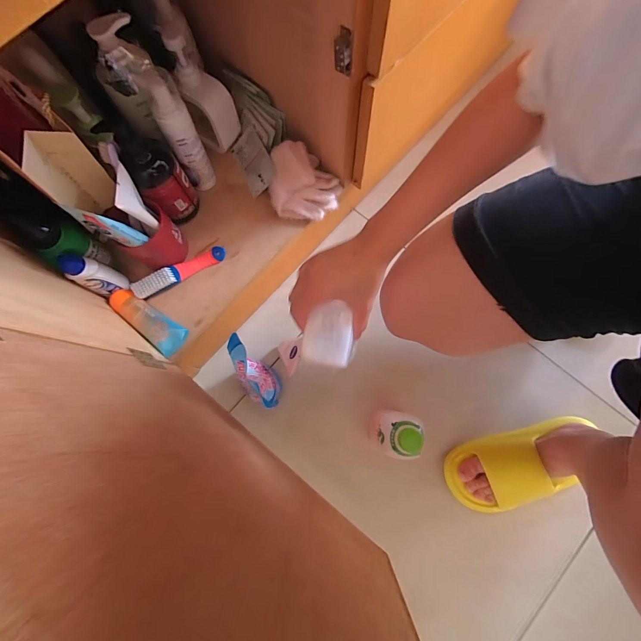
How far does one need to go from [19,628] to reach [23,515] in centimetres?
4.5

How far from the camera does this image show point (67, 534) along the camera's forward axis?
14.1 cm

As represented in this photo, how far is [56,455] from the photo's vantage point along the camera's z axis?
17.7 cm

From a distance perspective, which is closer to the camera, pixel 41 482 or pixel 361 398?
pixel 41 482

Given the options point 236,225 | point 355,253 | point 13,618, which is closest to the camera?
point 13,618

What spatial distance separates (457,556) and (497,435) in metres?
0.230

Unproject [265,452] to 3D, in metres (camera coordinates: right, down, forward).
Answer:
(-0.078, 0.187, 0.468)

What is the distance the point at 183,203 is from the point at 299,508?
0.465 meters

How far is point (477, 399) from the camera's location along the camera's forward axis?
0.638 m

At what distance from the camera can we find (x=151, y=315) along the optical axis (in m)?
0.522

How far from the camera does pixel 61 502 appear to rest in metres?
0.152

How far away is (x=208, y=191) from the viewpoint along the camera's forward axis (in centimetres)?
59.0

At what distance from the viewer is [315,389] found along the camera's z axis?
613 millimetres

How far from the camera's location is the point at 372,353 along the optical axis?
642 mm

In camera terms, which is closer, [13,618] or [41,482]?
[13,618]

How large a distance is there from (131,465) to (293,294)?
0.253 m

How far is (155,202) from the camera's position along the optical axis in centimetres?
49.5

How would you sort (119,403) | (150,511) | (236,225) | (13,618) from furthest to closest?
(236,225) → (119,403) → (150,511) → (13,618)

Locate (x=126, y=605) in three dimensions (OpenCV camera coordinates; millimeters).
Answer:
(-79, 116, 135)

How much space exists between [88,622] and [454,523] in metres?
0.640

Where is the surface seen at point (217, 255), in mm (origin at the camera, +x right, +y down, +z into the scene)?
(-173, -110, 558)

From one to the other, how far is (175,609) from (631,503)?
29.2 centimetres
